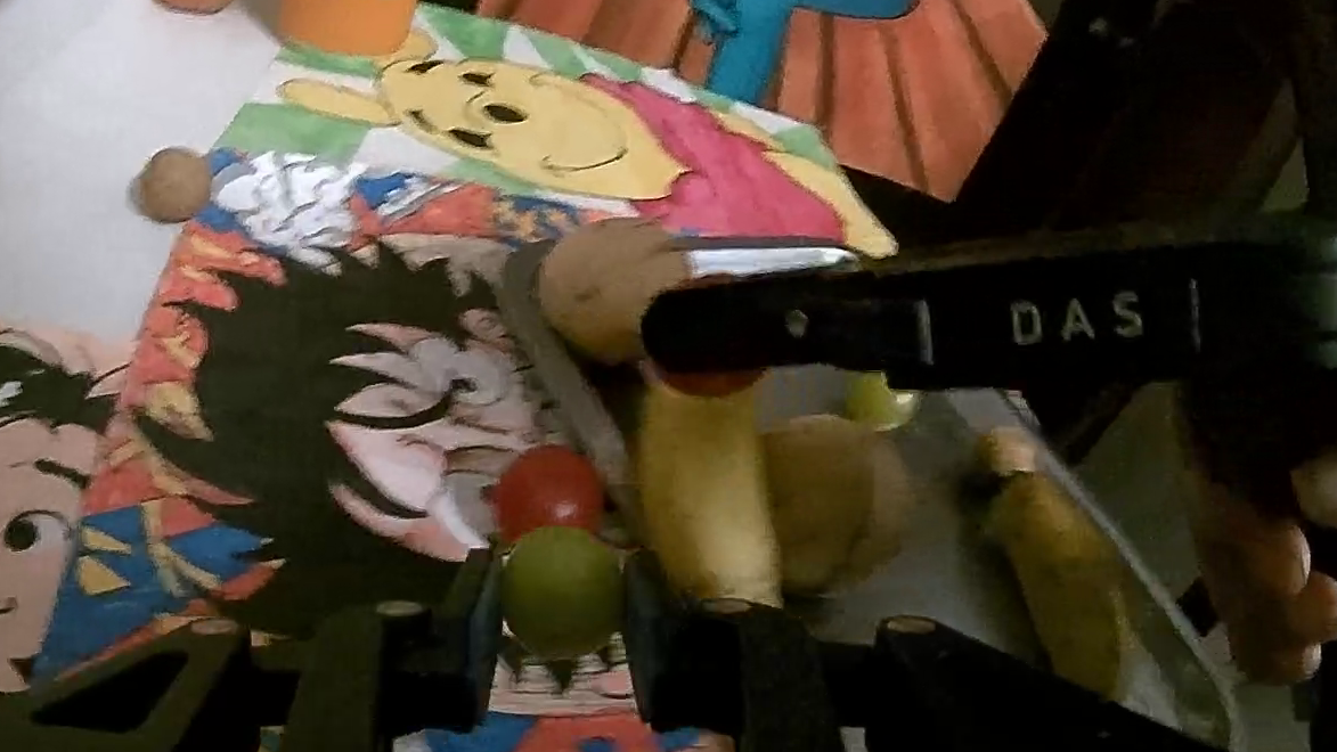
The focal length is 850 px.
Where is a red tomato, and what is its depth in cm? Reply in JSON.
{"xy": [549, 484], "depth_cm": 21.2}
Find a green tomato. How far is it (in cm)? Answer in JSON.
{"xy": [562, 577], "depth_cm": 14.6}
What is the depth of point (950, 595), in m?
0.25
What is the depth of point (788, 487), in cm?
22.0
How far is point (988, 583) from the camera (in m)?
0.26
